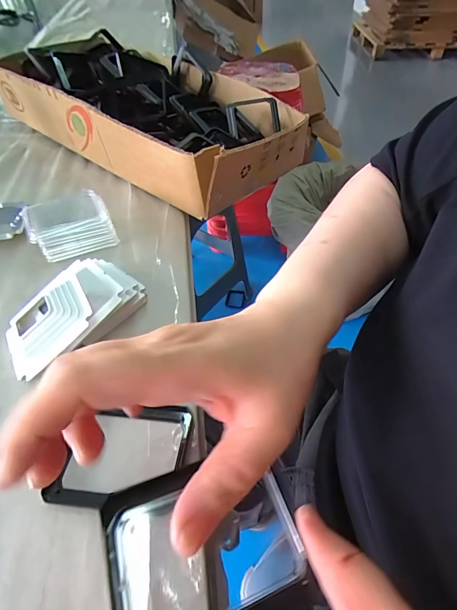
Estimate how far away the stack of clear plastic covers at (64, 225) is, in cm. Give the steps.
Endpoints: (27, 237), (109, 214)
Actual size ≈ 8.7 cm
Size in the image = √((109 − 27)² + (237 − 214)²) = 85 px
Focal length ≈ 360 px
Distance from the camera = focal length × actual size / size in the image = 360 × 8.7 / 85 = 36.8 cm
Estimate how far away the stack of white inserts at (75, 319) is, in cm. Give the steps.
Endpoints: (16, 378), (138, 281)
Actual size ≈ 12.8 cm
Size in the image = √((138 − 16)² + (378 − 281)²) = 156 px
Distance from the camera = focal length × actual size / size in the image = 360 × 12.8 / 156 = 29.5 cm
